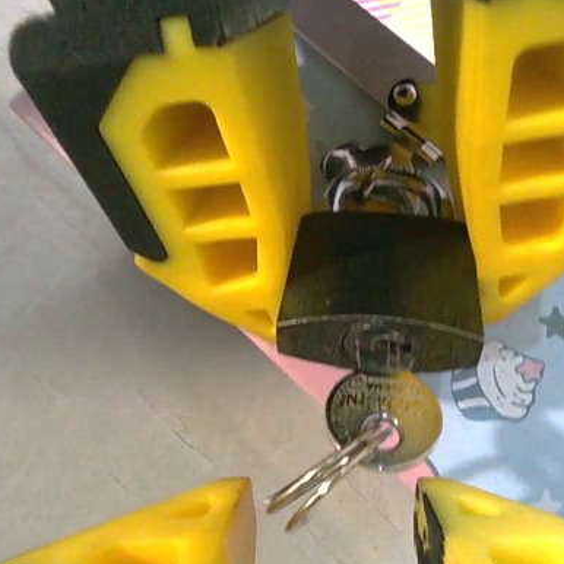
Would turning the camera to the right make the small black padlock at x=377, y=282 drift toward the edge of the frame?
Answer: No.
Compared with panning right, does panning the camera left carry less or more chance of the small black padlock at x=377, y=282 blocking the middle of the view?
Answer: Less.
